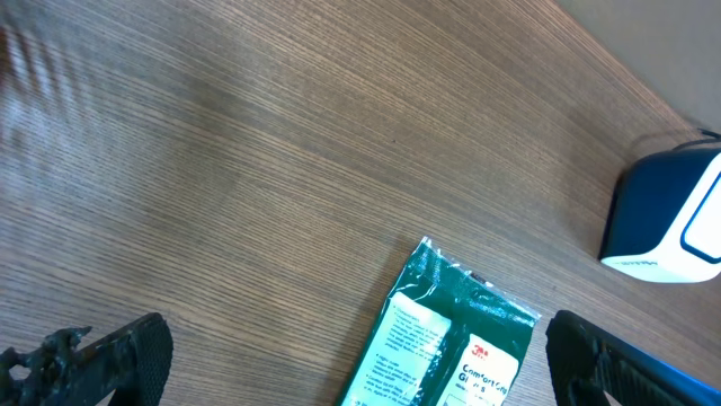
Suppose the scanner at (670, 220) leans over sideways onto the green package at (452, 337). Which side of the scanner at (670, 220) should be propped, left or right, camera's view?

left

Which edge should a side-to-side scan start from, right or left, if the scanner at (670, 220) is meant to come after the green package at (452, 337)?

left

